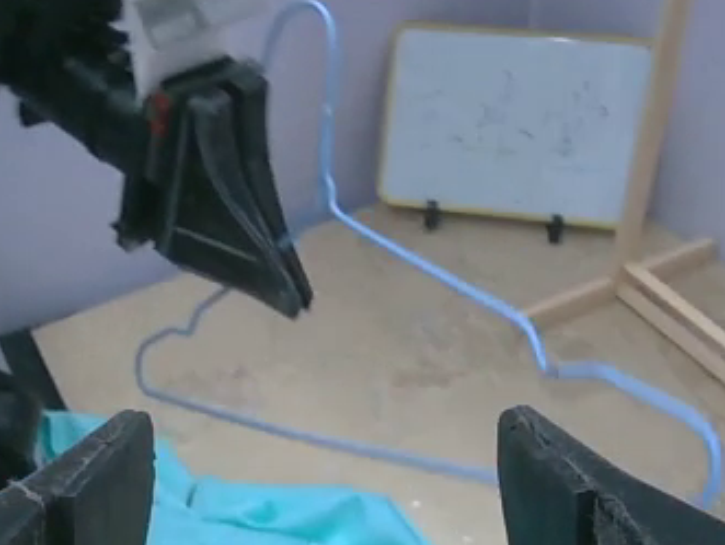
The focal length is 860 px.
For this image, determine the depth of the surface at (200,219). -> About 43.5 cm.
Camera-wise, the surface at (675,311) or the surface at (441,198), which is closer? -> The surface at (675,311).
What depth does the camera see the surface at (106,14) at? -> About 43.4 cm.
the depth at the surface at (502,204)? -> About 102.5 cm.
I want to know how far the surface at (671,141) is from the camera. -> About 99.7 cm.
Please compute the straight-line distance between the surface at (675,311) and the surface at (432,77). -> About 38.5 cm.
